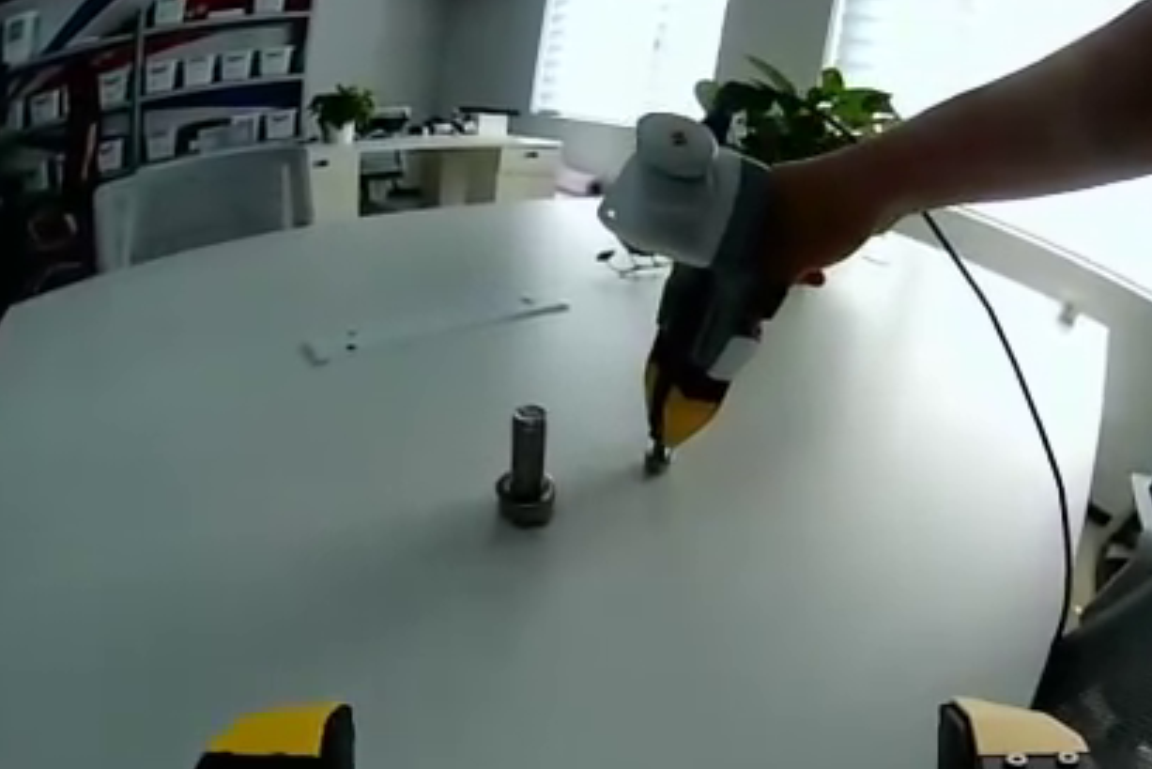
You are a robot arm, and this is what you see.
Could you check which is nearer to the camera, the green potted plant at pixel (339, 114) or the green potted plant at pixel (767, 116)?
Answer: Should be the green potted plant at pixel (767, 116).
